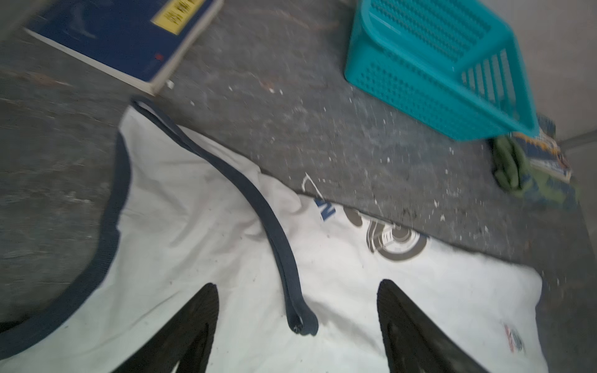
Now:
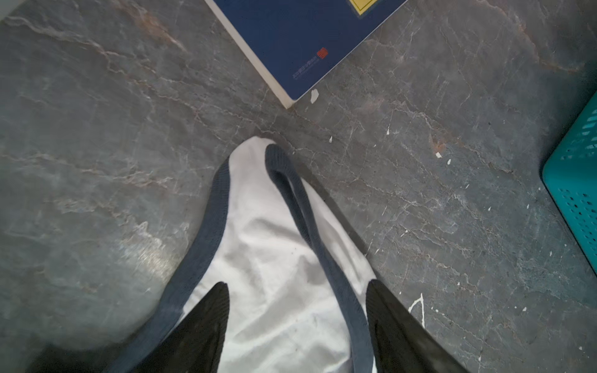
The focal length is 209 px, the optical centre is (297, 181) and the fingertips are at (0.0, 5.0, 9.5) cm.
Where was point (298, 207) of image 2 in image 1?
[182, 140]
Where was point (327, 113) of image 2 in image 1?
[183, 90]
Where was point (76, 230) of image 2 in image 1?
[18, 214]
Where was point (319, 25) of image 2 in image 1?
[150, 44]
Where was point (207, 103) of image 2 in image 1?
[96, 109]
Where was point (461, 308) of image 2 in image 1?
[341, 173]
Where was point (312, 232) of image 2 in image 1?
[197, 150]
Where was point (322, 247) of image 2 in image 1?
[210, 155]
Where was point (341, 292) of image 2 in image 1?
[239, 183]
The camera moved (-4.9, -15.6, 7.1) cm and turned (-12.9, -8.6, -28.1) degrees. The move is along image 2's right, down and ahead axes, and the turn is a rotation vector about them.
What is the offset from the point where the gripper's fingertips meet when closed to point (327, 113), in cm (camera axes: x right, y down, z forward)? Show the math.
In image 1: (183, 90)
Lens distortion: small
Without the rotation = (183, 90) rotated by (12.9, 8.6, 28.1) degrees = (278, -7)
Parallax in y = -7 - 113 = -120 px
Pixels from centre = -7 - 181 = -188 px
Depth = (focal length · move down - pixels from centre · move ahead) / parallax = (209 · (-15.6) - (-188) · 7.1) / (-120) = (-3260.4 - (-1334.8)) / (-120) = -1925.6 / (-120) = 16.0 cm
Right of the camera ≈ 2.3 cm
Down from the camera ≈ -4.8 cm
Offset = (right, down, depth) - fingertips = (2.3, -4.8, 16.0) - (0.0, 5.0, 9.5) = (2.3, -9.8, 6.5) cm
Between the fingers? no
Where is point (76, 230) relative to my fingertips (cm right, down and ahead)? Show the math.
In image 1: (18, 214)
Lens distortion: small
Without the rotation = (18, 214) rotated by (12.9, 8.6, 28.1) degrees = (104, 53)
Parallax in y = 53 - 230 = -177 px
Pixels from centre = 53 - 181 = -128 px
Depth = (focal length · move down - pixels from centre · move ahead) / parallax = (209 · (-15.6) - (-128) · 7.1) / (-177) = (-3260.4 - (-908.8)) / (-177) = -2351.6 / (-177) = 13.3 cm
Right of the camera = (x - centre x) · depth / focal length = (76 - 297) · 13.3 / 209 = -14.1 cm
Down from the camera = (y - centre y) · depth / focal length = (230 - 181) · 13.3 / 209 = 3.1 cm
Offset = (right, down, depth) - fingertips = (-14.1, 3.1, 13.3) - (0.0, 5.0, 9.5) = (-14.1, -1.9, 3.8) cm
Between the fingers? no
